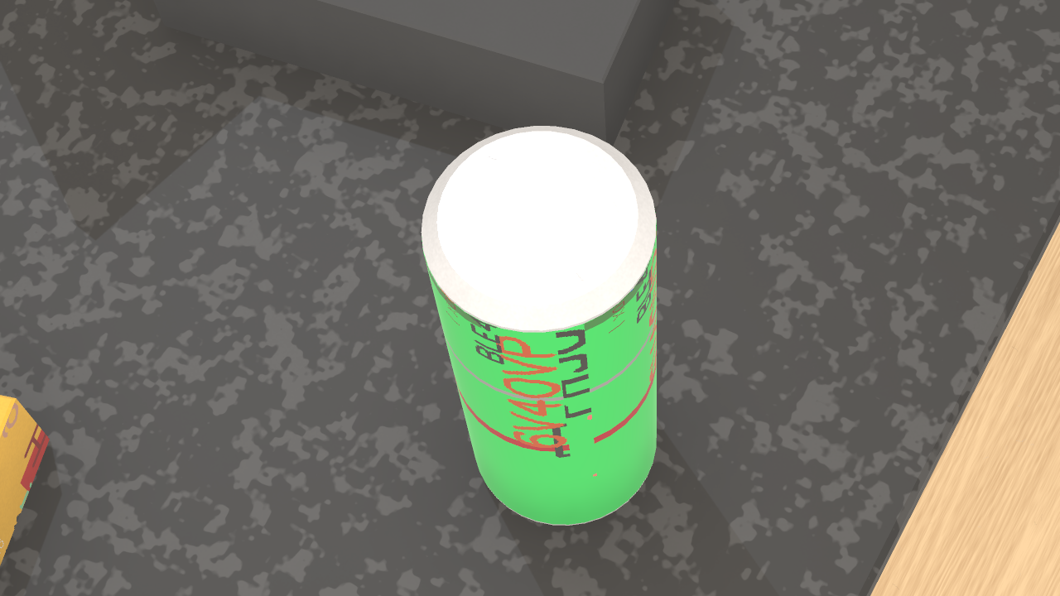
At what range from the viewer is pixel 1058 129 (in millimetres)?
538

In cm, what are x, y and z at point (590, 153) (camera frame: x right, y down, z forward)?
(1.4, -3.3, 38.8)

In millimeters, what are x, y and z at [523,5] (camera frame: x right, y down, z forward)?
(-2, -89, 519)

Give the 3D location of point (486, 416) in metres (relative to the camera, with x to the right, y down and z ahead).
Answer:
(-0.011, 0.030, 0.430)

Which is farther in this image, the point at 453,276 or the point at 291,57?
the point at 291,57

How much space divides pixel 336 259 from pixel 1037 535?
83.3 cm

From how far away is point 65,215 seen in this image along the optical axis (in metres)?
0.548

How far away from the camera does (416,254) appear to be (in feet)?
1.747

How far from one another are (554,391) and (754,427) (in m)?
0.115

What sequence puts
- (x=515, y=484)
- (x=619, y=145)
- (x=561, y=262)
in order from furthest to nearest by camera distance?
(x=619, y=145)
(x=515, y=484)
(x=561, y=262)

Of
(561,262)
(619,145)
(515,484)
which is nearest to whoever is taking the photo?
(561,262)

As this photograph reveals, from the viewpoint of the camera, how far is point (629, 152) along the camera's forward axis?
544 millimetres

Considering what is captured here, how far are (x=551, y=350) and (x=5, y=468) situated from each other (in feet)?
0.620

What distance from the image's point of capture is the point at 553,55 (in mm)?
510

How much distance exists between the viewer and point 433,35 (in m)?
0.518

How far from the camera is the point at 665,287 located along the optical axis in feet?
1.711

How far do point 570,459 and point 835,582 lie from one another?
91mm

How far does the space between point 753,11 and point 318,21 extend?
0.144m

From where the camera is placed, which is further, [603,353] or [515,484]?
[515,484]

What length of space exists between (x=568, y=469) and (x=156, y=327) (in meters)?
0.153

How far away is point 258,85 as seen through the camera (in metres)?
0.566

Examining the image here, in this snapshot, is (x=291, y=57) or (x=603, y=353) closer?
(x=603, y=353)

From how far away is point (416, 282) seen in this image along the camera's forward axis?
0.528m
